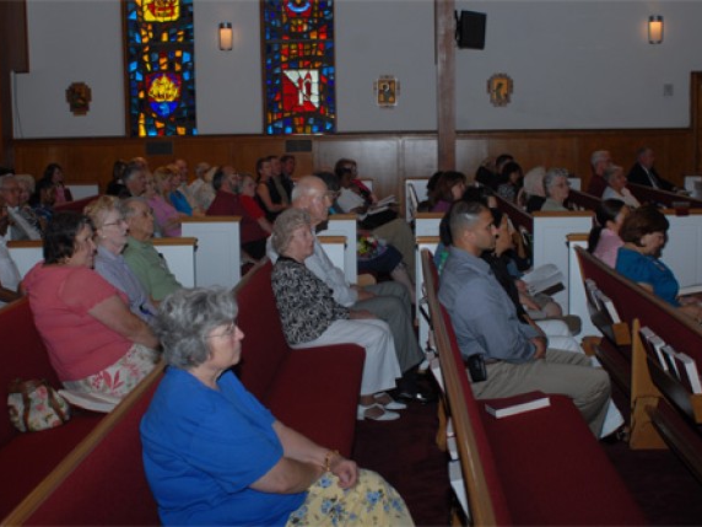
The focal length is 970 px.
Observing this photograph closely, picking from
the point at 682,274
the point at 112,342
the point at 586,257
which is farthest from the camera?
the point at 682,274

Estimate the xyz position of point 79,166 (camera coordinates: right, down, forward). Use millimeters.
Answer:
(-4058, -1447, 14401)

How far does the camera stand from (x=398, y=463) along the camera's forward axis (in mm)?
4340

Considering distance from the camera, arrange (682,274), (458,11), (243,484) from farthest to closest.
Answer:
(458,11) → (682,274) → (243,484)

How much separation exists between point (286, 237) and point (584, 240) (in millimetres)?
2199

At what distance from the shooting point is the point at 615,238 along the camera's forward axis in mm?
5435

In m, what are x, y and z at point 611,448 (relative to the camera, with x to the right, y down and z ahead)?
(1.18, 0.84, 4.37)

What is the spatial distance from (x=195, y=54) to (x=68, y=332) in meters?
11.0

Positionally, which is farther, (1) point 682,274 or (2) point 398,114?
(2) point 398,114

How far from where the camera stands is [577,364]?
427cm

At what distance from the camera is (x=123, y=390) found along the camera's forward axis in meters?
3.79

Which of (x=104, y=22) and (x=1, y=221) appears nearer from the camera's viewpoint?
(x=1, y=221)

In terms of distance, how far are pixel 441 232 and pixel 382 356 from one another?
689 mm

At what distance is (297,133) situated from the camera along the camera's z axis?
14.3 meters

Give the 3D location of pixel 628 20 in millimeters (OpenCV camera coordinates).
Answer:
(4026, -3519, 13982)

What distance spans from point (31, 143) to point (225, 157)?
2.91 m

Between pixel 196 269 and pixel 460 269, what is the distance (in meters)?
3.46

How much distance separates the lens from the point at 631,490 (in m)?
3.92

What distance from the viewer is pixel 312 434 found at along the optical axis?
359 centimetres

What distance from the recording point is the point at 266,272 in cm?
478

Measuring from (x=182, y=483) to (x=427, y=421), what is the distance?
8.46 feet

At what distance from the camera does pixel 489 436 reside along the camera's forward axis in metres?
3.33

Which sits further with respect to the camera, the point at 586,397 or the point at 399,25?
the point at 399,25
